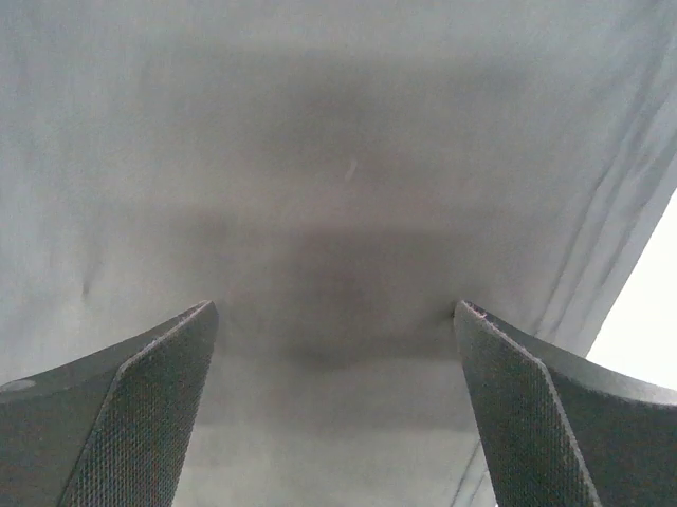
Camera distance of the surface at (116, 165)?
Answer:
14.6 cm
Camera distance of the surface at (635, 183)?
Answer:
13.7 cm
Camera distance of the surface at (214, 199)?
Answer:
14.8 cm
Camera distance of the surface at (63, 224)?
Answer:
15.5 cm
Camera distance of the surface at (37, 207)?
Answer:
15.3 cm
